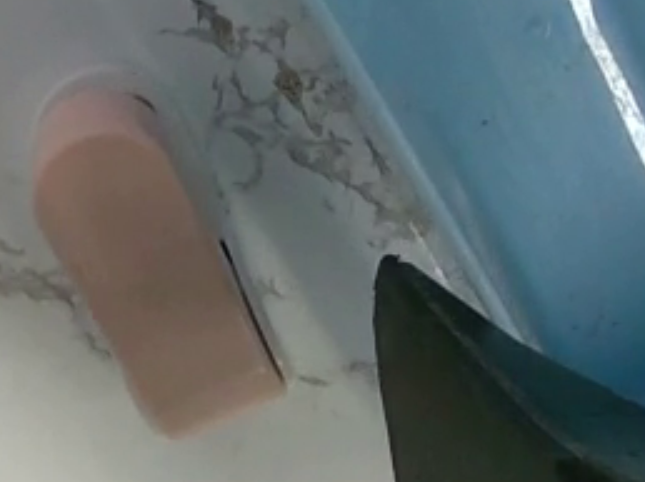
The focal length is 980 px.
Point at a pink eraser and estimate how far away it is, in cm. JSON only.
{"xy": [113, 208], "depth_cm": 14.4}
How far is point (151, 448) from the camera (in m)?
0.20
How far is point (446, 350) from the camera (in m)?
0.11
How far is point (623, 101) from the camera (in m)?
0.18
